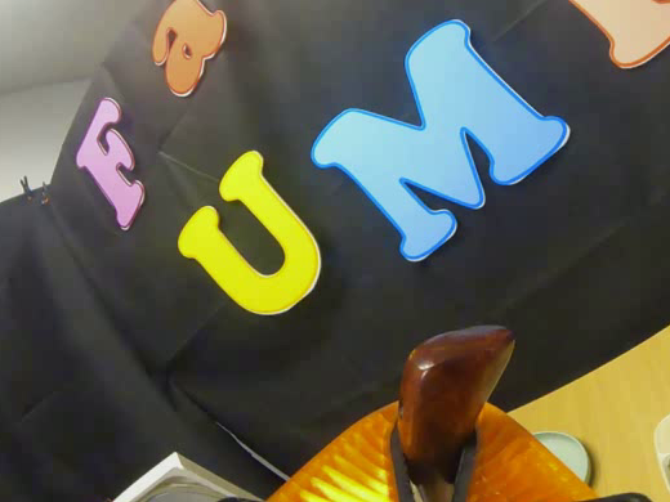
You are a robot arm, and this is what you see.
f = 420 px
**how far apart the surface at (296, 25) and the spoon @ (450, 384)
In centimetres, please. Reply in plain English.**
About 76 cm, straight-line.

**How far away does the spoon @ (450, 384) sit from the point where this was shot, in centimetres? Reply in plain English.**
It's 9 cm away.

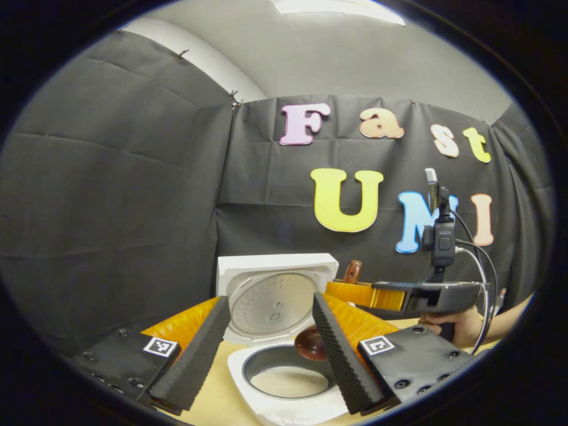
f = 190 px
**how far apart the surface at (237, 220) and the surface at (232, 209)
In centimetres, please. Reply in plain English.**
About 8 cm, straight-line.

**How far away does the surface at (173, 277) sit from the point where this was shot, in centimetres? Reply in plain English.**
It's 72 cm away.

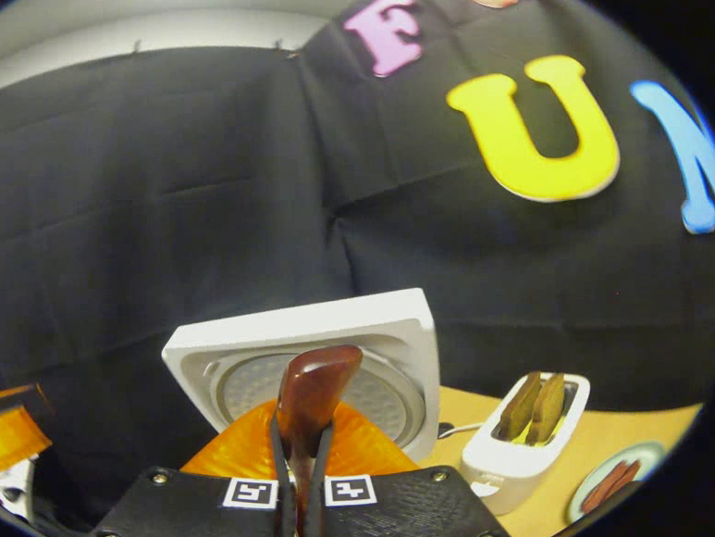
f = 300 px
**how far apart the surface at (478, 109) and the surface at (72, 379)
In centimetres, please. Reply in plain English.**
About 132 cm, straight-line.

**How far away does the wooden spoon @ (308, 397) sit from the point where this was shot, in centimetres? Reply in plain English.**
It's 9 cm away.

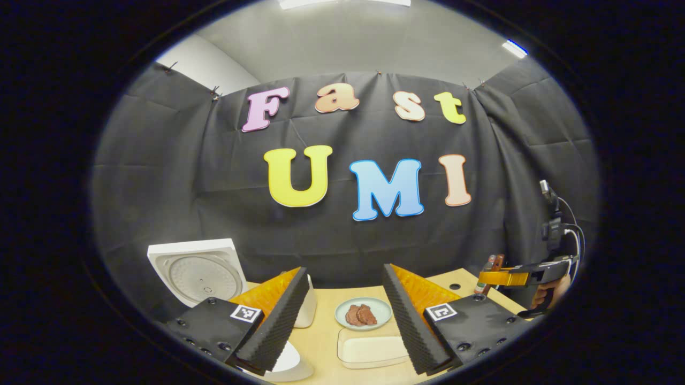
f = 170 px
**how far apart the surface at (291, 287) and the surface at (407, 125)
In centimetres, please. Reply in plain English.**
About 101 cm, straight-line.

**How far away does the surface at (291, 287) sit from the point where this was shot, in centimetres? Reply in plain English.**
It's 11 cm away.

